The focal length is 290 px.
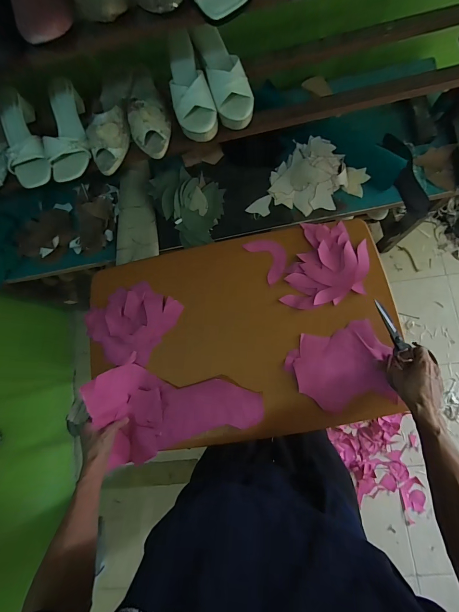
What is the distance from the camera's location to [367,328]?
26.16 inches

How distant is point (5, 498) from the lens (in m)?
1.040

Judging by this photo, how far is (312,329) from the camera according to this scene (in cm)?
67.3

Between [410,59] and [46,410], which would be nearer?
[410,59]

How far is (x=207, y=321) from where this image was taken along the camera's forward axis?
697mm

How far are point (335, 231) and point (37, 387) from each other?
3.955 ft

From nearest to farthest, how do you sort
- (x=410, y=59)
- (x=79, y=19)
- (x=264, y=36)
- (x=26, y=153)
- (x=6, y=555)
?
(x=79, y=19) → (x=26, y=153) → (x=264, y=36) → (x=410, y=59) → (x=6, y=555)

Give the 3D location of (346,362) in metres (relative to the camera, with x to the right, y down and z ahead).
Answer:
(0.260, 0.125, 0.645)

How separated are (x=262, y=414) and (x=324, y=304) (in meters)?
0.289

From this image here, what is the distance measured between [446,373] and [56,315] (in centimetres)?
166.2

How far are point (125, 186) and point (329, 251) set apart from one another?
0.599 m

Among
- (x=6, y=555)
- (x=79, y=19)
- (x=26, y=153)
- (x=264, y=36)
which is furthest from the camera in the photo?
(x=6, y=555)

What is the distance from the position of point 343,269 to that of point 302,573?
0.567 metres

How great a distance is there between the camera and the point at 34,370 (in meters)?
1.123

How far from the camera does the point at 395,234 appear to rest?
1183 mm

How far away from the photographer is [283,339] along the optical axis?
677 mm

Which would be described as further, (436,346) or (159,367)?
(436,346)

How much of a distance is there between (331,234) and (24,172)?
712 mm

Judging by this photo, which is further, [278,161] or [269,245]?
[278,161]

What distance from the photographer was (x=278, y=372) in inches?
26.08

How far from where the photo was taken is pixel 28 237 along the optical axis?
904mm

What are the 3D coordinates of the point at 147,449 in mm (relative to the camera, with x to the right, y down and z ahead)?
(-184, 322, 654)

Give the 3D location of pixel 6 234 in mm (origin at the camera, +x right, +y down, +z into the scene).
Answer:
(-722, -232, 941)
